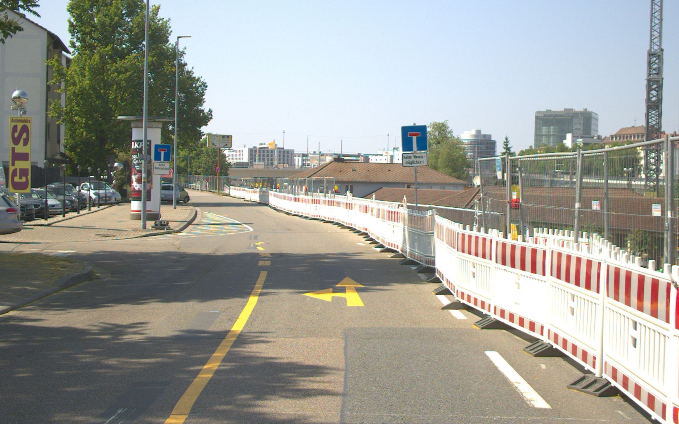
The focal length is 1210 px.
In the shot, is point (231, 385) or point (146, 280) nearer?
point (231, 385)

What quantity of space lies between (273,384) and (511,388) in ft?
6.23

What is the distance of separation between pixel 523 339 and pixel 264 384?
4.02 m

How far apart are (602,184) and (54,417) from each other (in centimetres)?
617

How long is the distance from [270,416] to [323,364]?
104 inches

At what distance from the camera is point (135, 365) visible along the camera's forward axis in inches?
428

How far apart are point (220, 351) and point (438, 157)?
1632 cm

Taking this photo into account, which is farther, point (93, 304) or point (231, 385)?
point (93, 304)

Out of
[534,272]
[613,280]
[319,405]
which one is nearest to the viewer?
[319,405]

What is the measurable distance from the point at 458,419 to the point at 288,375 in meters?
2.24

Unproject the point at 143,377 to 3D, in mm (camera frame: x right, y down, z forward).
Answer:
(-1627, 1417, 10196)

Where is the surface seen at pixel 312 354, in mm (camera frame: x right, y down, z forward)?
(-236, 1385, 11522)

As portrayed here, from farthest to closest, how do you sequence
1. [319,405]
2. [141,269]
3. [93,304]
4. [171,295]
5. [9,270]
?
[141,269] > [9,270] > [171,295] > [93,304] > [319,405]

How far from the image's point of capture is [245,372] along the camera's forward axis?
33.8 ft

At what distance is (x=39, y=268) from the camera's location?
2166 centimetres

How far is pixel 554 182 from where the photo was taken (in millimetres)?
14091

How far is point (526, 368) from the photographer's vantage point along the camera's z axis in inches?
428

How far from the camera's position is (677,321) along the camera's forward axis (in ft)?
24.1

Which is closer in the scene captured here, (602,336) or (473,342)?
(602,336)

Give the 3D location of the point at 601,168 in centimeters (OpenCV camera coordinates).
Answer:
(275, -40, 1260)

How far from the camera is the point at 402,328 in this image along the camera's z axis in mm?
13757

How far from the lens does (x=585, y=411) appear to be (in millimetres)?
8715

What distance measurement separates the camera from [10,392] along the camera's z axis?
30.9 ft
